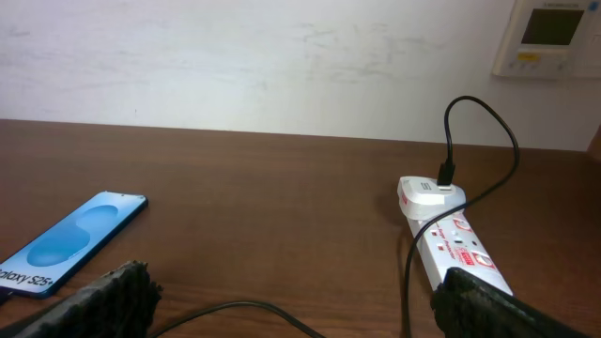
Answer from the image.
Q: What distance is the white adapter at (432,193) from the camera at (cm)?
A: 34.6 cm.
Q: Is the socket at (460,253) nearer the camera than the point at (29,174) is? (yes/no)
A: Yes.
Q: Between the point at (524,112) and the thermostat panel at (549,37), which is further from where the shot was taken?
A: The point at (524,112).
